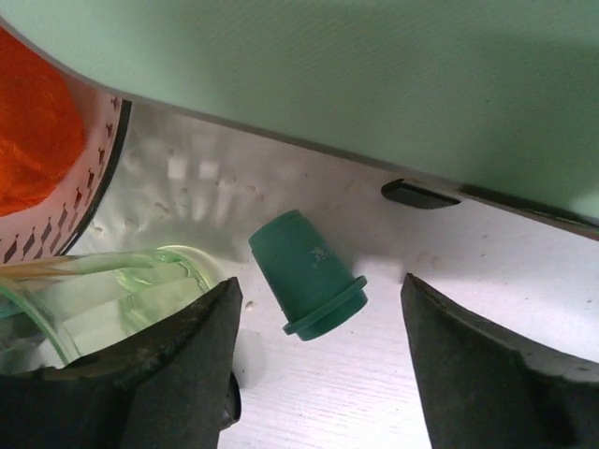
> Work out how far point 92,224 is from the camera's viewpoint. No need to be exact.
Approximately 6 inches.
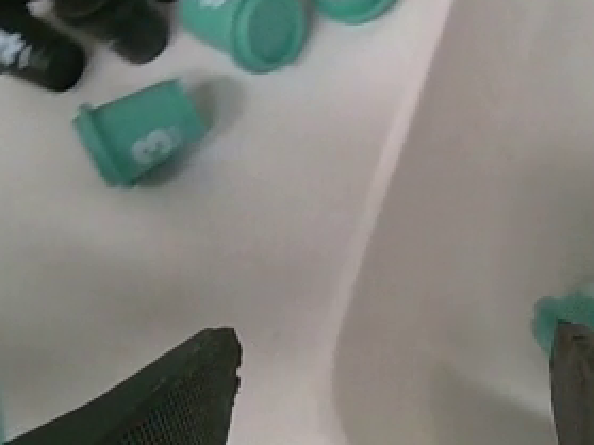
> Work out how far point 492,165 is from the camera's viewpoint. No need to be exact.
Approximately 11 inches.
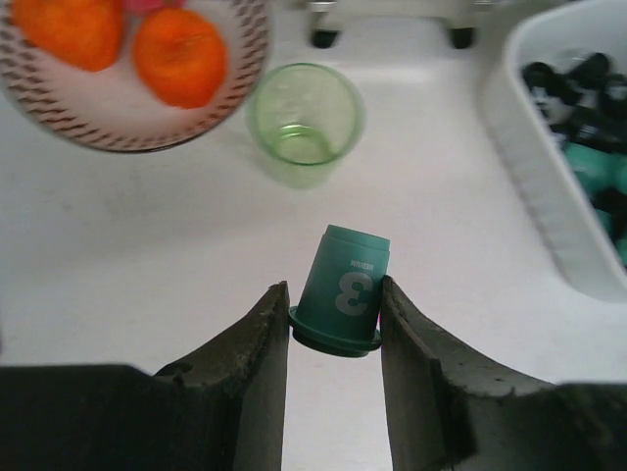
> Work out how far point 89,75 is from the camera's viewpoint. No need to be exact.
Approximately 12 inches.
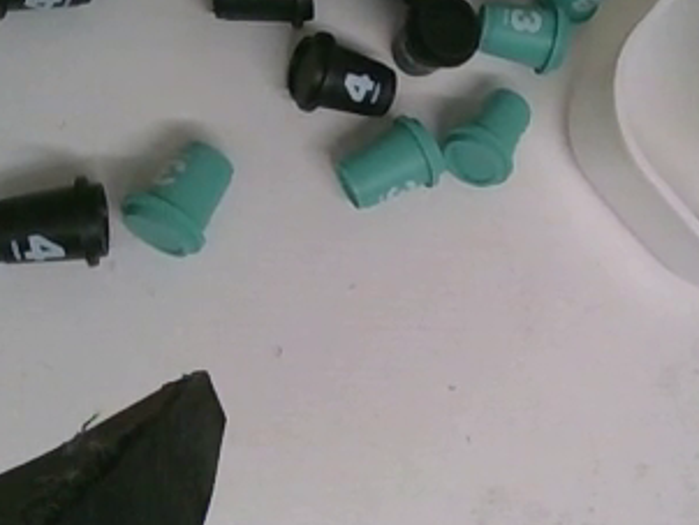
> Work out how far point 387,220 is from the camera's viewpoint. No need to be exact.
Approximately 17 inches.
